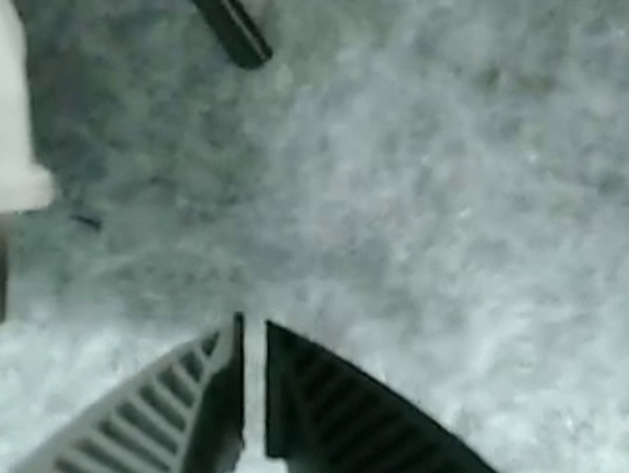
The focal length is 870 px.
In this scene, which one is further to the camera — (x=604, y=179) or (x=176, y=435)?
(x=604, y=179)

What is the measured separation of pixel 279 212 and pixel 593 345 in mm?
59

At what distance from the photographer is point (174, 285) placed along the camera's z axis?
125mm

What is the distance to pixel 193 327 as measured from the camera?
0.424 feet

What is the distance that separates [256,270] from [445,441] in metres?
0.041

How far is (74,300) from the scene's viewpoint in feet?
0.407

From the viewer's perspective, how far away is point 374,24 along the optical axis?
111 mm

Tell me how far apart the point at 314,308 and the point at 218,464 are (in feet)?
0.105

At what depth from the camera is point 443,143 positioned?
121 millimetres

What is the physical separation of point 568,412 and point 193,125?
0.269 ft

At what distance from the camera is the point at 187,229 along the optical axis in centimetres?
12.1

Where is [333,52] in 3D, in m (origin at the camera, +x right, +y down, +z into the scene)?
(0.002, -0.024, 0.113)

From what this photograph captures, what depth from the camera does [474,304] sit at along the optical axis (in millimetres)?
135

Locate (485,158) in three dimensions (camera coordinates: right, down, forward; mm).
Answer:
(25, -11, 123)

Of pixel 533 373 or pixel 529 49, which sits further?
pixel 533 373

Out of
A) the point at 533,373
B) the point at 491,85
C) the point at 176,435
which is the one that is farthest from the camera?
the point at 533,373

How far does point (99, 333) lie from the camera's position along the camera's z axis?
127mm

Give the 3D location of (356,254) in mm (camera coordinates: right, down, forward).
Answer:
(6, 3, 127)

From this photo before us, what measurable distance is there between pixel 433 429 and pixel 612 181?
2.07 inches

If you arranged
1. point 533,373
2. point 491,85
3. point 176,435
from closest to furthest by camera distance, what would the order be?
point 176,435 → point 491,85 → point 533,373

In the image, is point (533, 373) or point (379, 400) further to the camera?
point (533, 373)

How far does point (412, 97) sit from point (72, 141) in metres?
0.045

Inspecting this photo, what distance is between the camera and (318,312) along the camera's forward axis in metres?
0.131
